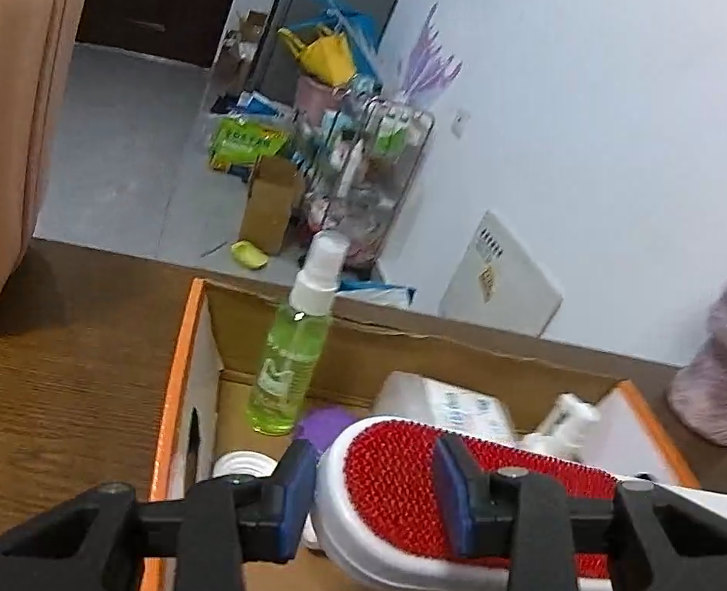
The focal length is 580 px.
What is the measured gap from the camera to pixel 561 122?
4.208 feet

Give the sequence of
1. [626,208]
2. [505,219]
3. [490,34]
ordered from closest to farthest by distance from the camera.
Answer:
[626,208] → [505,219] → [490,34]

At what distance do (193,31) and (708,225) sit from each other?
415.3cm

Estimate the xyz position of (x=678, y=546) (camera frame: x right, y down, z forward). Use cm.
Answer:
(5.2, 4.2, 7.8)

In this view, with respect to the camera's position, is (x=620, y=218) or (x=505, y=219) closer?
(x=620, y=218)

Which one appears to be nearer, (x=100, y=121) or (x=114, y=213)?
(x=114, y=213)

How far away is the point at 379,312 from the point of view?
1.672ft

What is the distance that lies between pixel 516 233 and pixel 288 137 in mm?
1504

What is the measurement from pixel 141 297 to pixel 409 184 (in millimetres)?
1697

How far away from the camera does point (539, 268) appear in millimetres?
1247

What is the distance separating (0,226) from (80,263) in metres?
0.124

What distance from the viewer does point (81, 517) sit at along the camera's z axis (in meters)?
0.082

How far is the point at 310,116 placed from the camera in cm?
247.3

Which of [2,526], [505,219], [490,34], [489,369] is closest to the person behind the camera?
[2,526]

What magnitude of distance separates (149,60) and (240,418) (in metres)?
4.332

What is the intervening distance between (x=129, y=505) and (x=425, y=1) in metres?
2.533

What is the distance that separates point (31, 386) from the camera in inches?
11.53

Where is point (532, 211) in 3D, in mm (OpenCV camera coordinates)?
(408, -205, 1335)

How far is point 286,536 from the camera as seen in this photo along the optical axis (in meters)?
0.094

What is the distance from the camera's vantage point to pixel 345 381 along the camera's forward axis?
370 millimetres

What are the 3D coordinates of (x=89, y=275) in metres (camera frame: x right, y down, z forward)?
(-0.208, -0.016, 0.400)

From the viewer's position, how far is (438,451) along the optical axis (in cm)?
13.0

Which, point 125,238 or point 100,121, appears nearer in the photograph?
point 125,238
